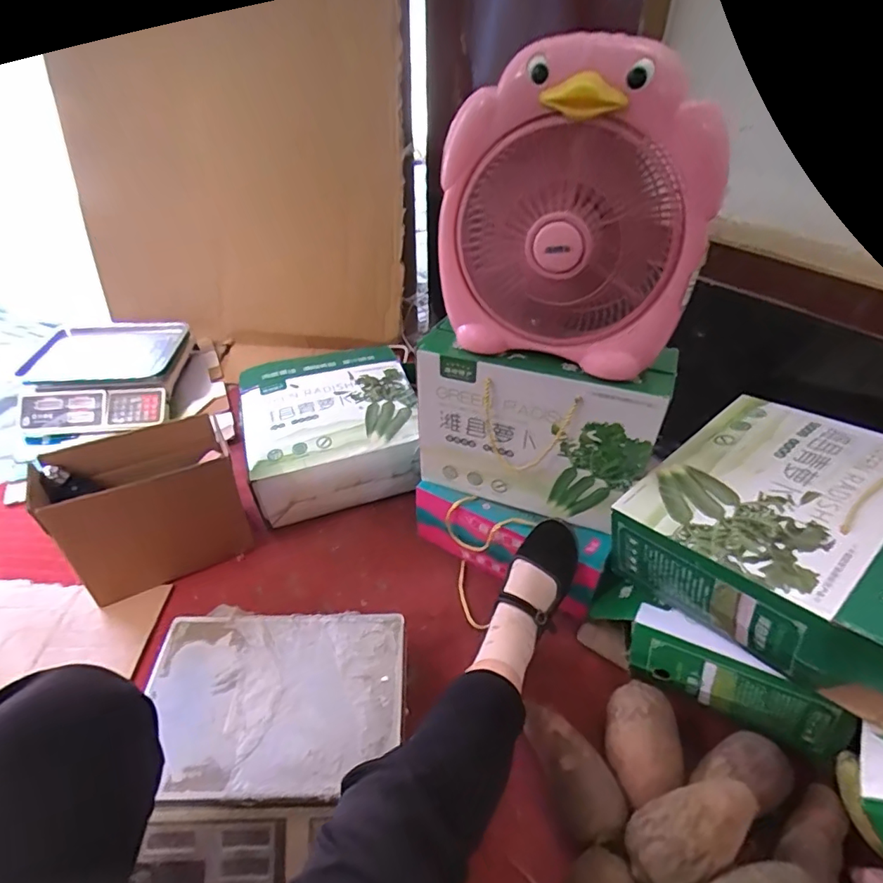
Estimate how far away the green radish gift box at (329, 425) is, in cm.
111.7
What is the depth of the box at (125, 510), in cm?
88.4
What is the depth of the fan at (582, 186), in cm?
65.5
